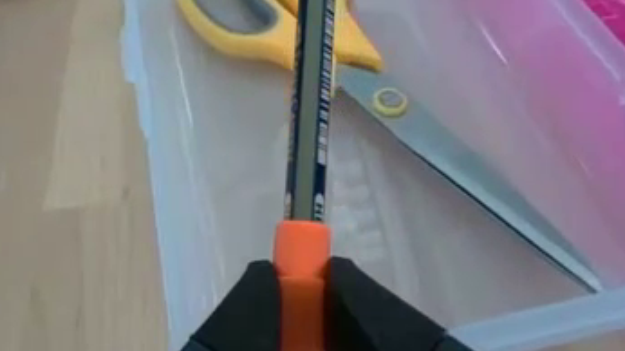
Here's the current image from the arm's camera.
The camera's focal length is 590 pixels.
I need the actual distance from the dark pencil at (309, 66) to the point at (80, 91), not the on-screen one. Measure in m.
It comes to 0.129 m.

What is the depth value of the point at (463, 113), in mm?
Its depth is about 205 mm.

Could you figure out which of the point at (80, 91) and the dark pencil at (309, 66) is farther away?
The point at (80, 91) is deeper.

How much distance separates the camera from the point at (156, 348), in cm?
It's 15.0 cm away.

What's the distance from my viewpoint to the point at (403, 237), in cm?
The point at (403, 237) sits about 17.4 cm away.

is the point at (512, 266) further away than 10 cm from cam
yep

